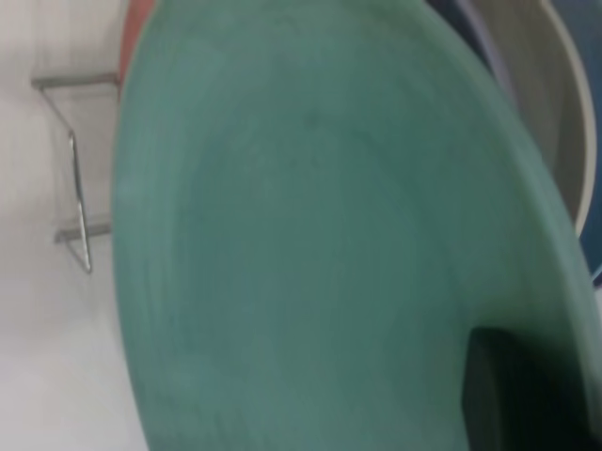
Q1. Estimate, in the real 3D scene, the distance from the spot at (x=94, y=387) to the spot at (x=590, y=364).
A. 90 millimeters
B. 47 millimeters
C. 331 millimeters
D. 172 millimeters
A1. C.

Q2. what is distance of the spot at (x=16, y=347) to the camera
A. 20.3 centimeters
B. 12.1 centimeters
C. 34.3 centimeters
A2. C.

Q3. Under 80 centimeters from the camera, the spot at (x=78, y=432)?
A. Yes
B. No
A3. A.

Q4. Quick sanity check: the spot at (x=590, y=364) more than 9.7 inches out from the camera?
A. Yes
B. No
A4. B.

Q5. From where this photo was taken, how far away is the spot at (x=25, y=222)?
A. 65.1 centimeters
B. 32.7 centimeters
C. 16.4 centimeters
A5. B.

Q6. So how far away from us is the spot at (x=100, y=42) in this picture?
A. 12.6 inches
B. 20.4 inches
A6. A.

